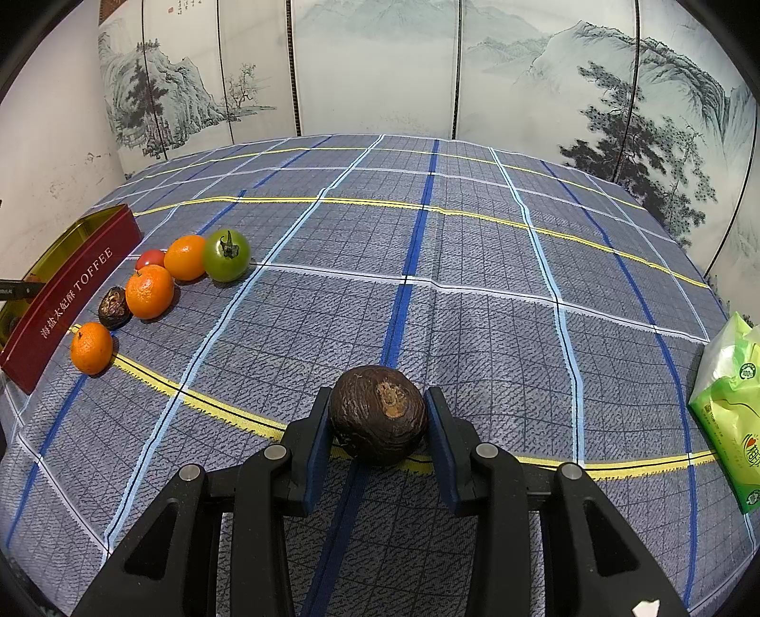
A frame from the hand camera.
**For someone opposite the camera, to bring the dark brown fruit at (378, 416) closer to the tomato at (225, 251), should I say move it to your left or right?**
right

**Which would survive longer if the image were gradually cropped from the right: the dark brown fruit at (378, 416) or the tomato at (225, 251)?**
the tomato

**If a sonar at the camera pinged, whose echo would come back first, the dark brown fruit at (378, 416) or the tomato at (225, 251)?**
the dark brown fruit

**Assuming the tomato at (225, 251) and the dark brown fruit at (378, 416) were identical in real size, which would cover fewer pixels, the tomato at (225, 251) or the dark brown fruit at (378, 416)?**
the tomato

